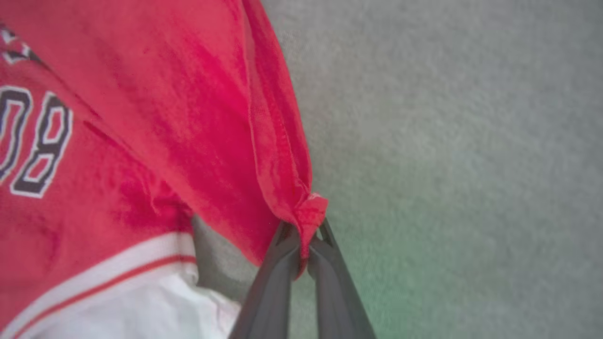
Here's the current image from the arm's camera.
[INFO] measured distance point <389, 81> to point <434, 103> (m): 0.025
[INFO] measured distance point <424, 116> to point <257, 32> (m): 0.092
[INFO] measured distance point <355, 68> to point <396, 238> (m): 0.087
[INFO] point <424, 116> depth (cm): 11.7
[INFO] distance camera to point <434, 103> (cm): 11.8
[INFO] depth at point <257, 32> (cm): 11.3
